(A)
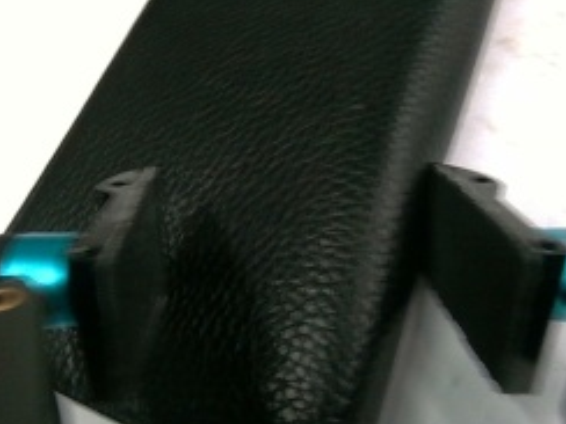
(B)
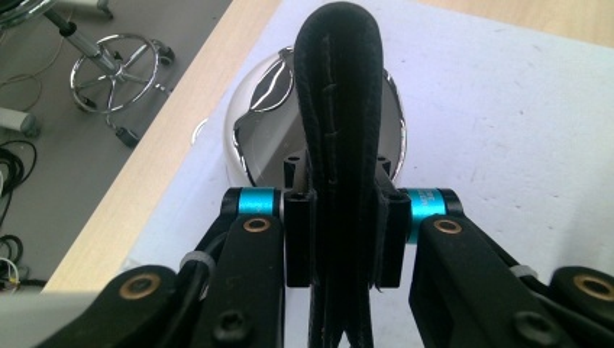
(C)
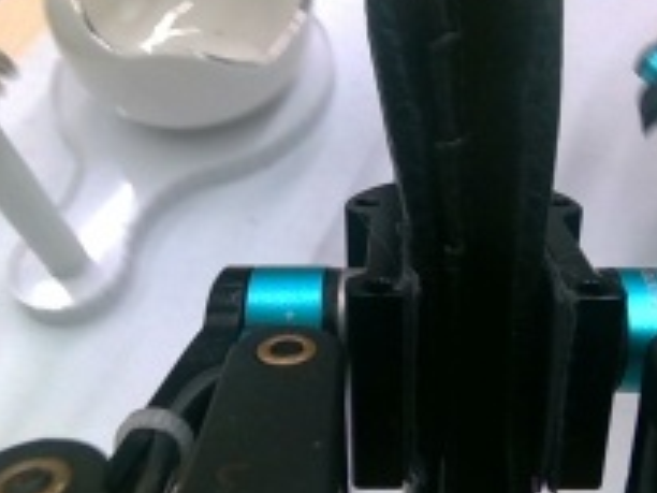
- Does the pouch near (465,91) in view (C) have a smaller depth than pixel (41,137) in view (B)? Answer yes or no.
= yes
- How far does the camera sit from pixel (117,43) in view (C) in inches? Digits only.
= 14.9
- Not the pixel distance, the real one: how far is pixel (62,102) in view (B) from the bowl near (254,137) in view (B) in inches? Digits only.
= 55.4
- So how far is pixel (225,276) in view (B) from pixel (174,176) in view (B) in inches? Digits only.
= 11.3
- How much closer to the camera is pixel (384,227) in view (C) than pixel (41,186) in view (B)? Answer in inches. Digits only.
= 39.7
